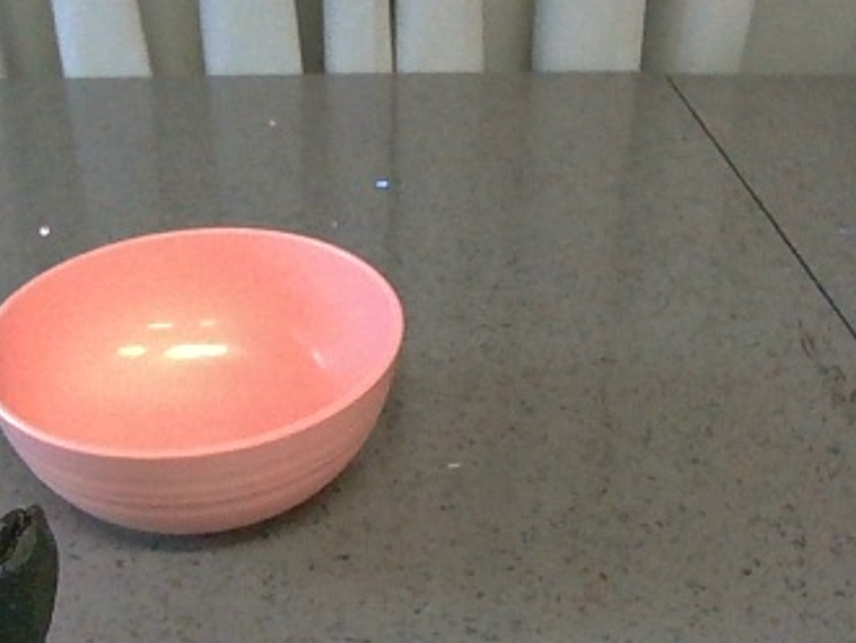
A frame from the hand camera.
- What is the remaining forward travel for the fingers to reach the deep round pink bowl located at (188, 369)? Report lengths in cm. Return JSON.
- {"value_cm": 24.7}
- The deep round pink bowl located at (188, 369) sideways from the fingers: how far? Report lengths in cm. Return JSON. Positive means right.
- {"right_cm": -7.2}
